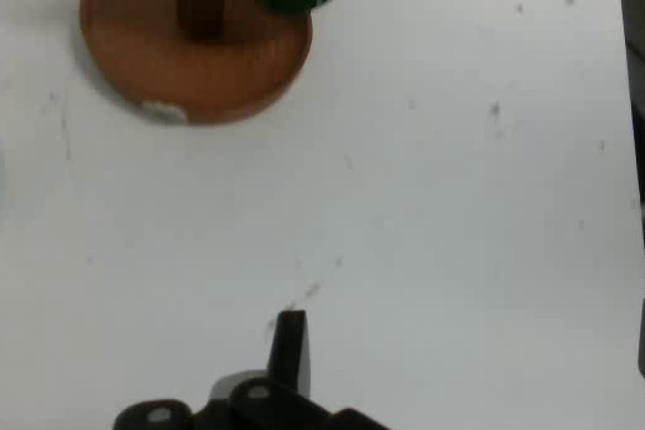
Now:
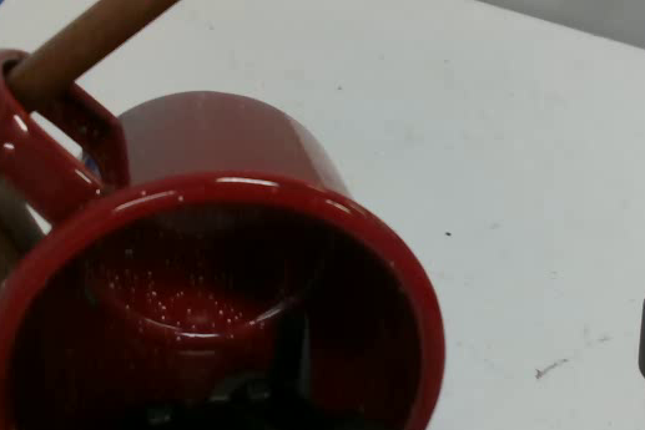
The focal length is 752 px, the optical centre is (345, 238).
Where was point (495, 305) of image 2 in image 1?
out of view
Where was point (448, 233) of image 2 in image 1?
out of view
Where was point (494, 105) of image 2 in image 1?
out of view
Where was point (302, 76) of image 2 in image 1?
out of view
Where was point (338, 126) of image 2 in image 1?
out of view
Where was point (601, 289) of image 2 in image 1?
out of view
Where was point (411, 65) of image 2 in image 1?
out of view
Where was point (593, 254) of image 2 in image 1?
out of view
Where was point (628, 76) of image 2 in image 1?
out of view
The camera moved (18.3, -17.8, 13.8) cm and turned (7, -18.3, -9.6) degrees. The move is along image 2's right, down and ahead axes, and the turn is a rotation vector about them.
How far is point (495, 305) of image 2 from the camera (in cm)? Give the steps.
In image 1: out of view, so can't triangulate
Estimated depth ≈ 43.8 cm
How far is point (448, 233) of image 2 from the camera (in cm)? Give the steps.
In image 1: out of view, so can't triangulate
Estimated depth ≈ 46.7 cm
